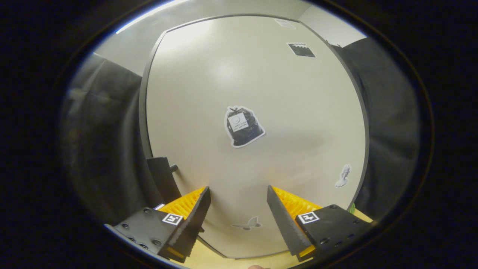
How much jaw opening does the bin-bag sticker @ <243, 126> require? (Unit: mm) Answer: roughly 36 mm
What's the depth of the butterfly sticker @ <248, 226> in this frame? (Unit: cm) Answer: Roughly 13.8 cm.
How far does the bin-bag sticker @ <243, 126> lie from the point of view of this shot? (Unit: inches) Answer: About 5.1 in.
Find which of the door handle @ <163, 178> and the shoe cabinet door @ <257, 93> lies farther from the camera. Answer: The shoe cabinet door, it's more distant.
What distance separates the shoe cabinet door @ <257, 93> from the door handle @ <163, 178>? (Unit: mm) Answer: About 144 mm apart.
